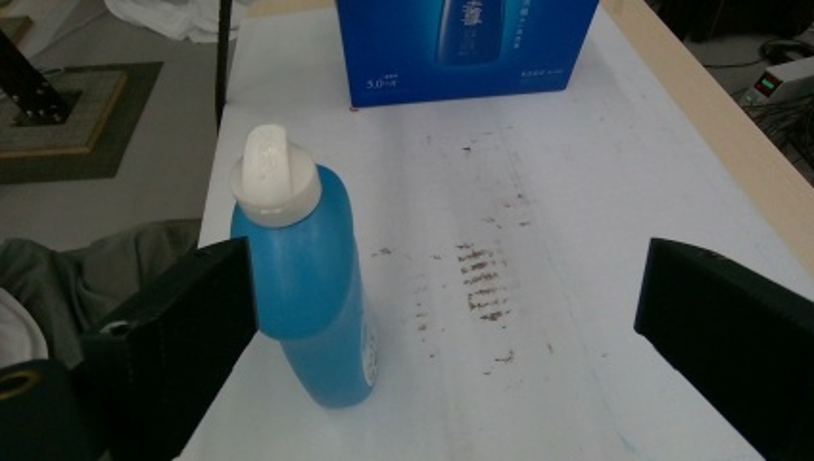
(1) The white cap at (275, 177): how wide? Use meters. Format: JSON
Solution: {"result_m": 0.034}
